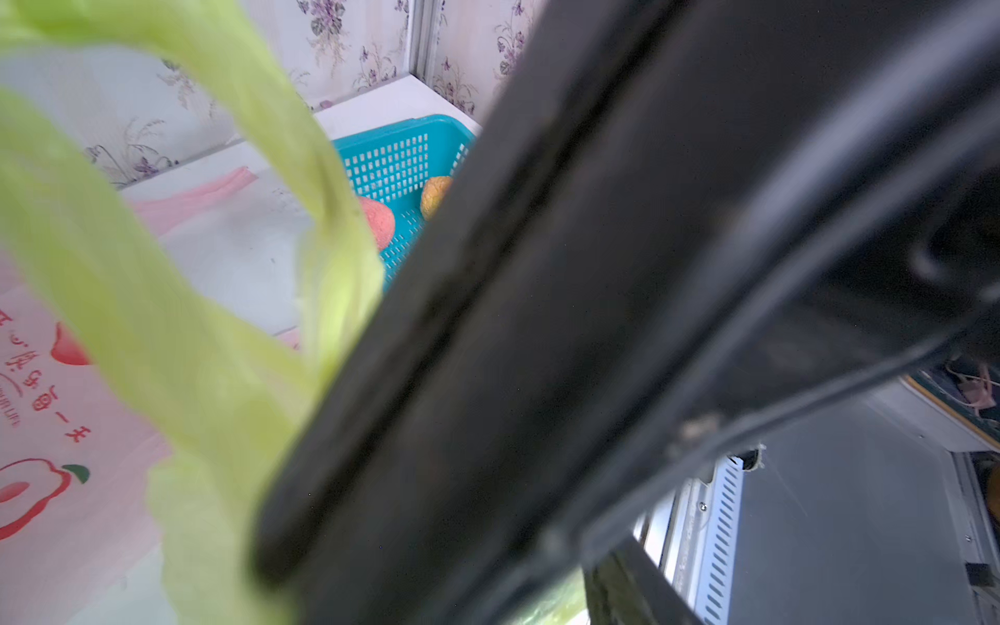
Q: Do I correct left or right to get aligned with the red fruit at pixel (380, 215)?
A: Left.
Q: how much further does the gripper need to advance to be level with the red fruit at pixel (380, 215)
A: 38.4 cm.
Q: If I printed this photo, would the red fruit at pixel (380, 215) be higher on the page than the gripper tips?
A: Yes.
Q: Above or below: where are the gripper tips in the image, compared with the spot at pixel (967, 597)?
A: Above.
